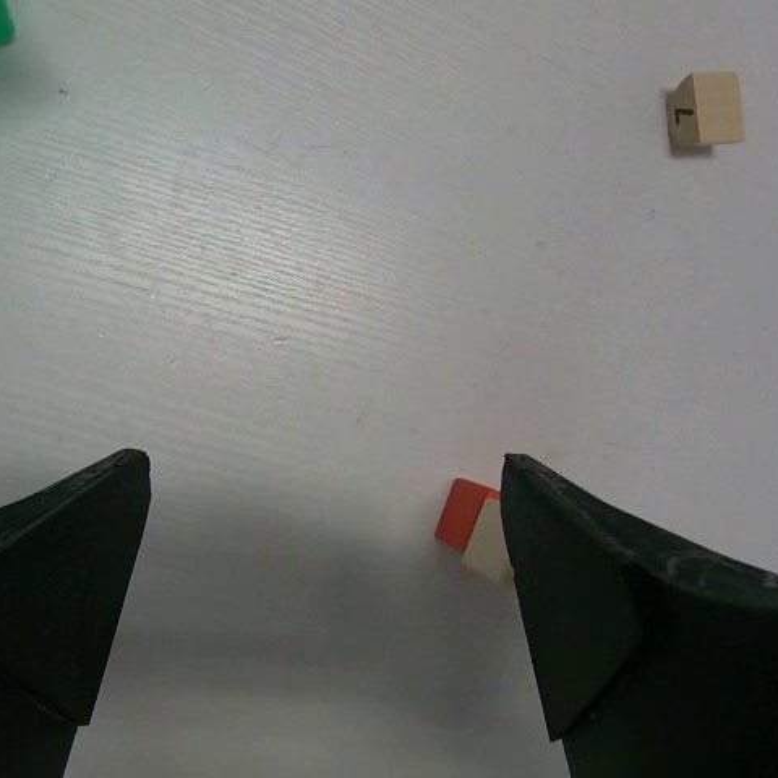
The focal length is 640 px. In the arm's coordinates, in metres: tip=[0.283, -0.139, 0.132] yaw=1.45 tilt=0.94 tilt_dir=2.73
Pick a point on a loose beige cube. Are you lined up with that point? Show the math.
Loose beige cube: at (705, 111)
Spot straight below the gripper: (227, 435)
Offset right in the image: about 0.227 m
Offset up in the image: about 0.157 m
Image right, in the arm's axes = (cos(yaw), sin(yaw)) = (cos(1.45), sin(1.45)) = (0.121, 0.993)
Image up, in the arm's axes = (-sin(yaw), cos(yaw)) = (-0.993, 0.121)
Move = offset right * image right + offset up * image up = 0.227 * (0.121, 0.993) + 0.157 * (-0.993, 0.121) = (-0.128, 0.244) m
Target = tip + move = (0.283, -0.139) + (-0.128, 0.244) = (0.155, 0.105) m
Length of the move = sqrt((-0.128)^2 + 0.244^2) = 0.276 m
Lined up (within 0.02 m)? 0.276 >= 0.02, so no
